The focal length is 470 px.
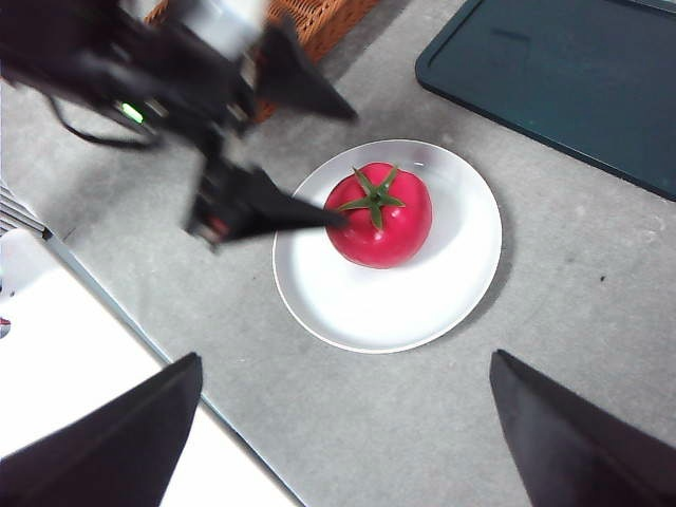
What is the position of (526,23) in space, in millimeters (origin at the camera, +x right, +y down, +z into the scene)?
(164, -209, 437)

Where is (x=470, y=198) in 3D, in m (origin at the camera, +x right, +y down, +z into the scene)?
(0.100, -0.043, 0.382)

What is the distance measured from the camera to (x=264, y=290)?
0.414m

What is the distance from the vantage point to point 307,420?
1.181 feet

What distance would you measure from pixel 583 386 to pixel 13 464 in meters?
0.325

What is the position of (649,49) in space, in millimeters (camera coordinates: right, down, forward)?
(248, -167, 391)

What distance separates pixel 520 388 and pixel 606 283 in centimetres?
27.6

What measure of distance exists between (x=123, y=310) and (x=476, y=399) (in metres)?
0.326

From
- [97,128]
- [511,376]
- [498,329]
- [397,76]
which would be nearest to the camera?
[511,376]

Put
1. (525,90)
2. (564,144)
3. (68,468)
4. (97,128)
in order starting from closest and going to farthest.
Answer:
(68,468), (564,144), (525,90), (97,128)

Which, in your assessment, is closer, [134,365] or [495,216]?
[495,216]

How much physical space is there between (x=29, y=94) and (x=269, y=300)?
1.593 ft

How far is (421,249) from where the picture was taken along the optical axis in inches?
15.02

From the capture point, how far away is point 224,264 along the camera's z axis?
0.436 m

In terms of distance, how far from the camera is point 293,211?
0.951ft

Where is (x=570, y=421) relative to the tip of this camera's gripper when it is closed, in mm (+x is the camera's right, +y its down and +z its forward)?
(39, 1, -38)

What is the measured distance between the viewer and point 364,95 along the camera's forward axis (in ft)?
1.526

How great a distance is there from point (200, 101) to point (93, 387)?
307mm

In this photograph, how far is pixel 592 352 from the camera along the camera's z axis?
1.057 ft

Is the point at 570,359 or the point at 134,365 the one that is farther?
the point at 134,365

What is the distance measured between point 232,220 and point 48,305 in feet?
1.054

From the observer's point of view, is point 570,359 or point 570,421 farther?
point 570,359

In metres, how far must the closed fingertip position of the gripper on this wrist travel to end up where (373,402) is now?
0.243

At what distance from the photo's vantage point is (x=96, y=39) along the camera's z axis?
22.9 cm

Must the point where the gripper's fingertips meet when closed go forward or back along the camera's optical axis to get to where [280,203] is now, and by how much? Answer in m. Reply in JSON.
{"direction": "forward", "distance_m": 0.160}

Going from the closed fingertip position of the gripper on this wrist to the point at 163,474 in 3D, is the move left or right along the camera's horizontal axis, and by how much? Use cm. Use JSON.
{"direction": "left", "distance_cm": 4.0}

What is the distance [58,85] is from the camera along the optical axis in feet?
0.771
